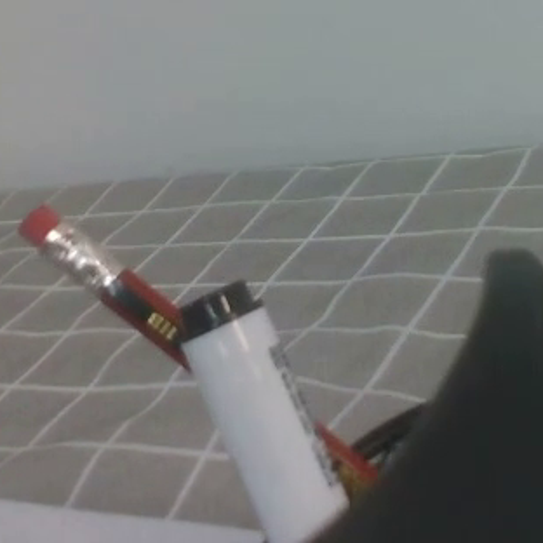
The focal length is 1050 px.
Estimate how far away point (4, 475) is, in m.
0.409
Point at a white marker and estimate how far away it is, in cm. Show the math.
Position in the image: (232, 347)
Opposite edges: (219, 432), (299, 397)
Size in the image = √((299 − 219)² + (432 − 397)²) = 87 px
True size ≈ 1.4 cm
Distance = focal length × true size ÷ size in the image = 1050 × 1.4 ÷ 87 = 16.9 cm
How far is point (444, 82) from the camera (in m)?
0.555
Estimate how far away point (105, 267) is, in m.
0.189
